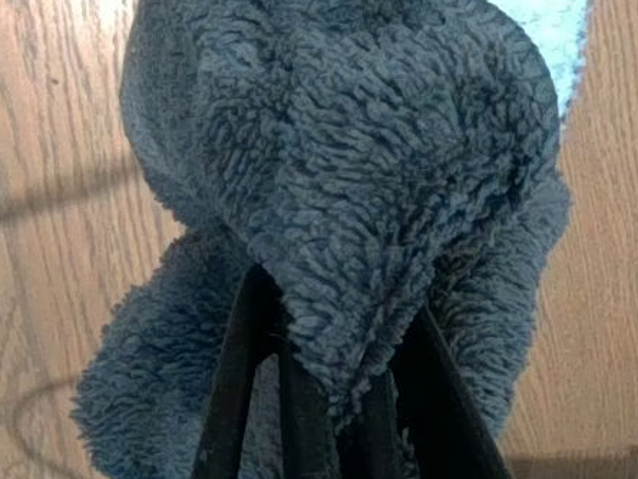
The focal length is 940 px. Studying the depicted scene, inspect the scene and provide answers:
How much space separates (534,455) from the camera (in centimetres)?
54.4

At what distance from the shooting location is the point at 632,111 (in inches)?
18.93

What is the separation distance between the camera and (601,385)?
530mm

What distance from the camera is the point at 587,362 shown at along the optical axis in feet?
1.726

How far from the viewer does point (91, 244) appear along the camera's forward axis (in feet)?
1.607

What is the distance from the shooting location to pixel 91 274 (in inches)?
19.51

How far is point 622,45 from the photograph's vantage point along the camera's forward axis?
47.0 cm

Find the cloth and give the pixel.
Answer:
(331, 144)
